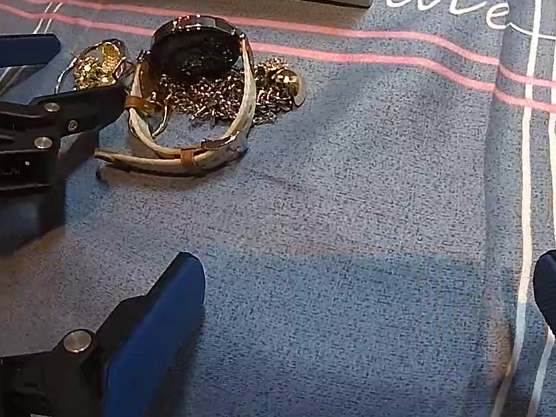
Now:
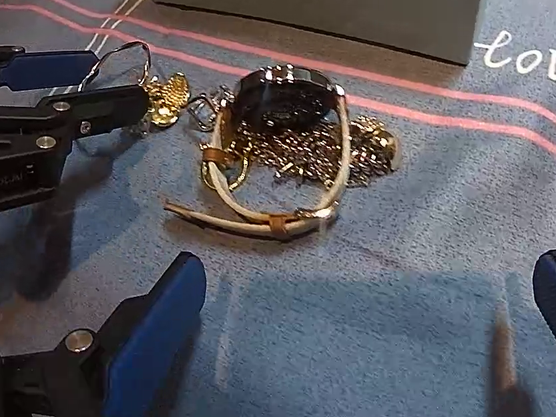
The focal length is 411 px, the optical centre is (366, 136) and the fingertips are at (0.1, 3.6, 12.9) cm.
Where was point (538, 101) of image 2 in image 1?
[438, 34]
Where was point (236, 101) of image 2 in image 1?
[153, 54]
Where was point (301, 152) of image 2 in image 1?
[213, 96]
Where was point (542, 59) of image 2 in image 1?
out of view
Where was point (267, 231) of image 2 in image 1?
[180, 166]
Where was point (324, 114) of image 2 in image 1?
[234, 61]
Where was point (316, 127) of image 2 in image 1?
[228, 74]
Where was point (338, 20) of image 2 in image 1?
out of view
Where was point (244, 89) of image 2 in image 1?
[158, 40]
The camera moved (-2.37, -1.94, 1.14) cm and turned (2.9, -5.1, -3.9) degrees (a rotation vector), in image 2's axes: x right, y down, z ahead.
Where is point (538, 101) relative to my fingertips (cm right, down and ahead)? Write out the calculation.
Same point in image 1: (438, 34)
Lens distortion: too large to triangulate
Depth ~ 17.1 cm
Right of the camera ~ 7.6 cm
Down from the camera ~ -1.5 cm
From the fingertips = (right, down, depth) - fingertips = (7.6, -1.5, 17.1) - (0.1, 3.6, 12.9) = (7.5, -5.1, 4.2) cm
If I closed now, would that point be between the fingertips? no
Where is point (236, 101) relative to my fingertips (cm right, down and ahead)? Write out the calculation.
Same point in image 1: (153, 54)
Lens distortion: too large to triangulate
Depth ~ 15.0 cm
Right of the camera ~ -4.9 cm
Down from the camera ~ -1.3 cm
From the fingertips = (right, down, depth) - fingertips = (-4.9, -1.3, 15.0) - (0.1, 3.6, 12.9) = (-5.0, -4.9, 2.1) cm
If I closed now, would that point be between the fingertips? no
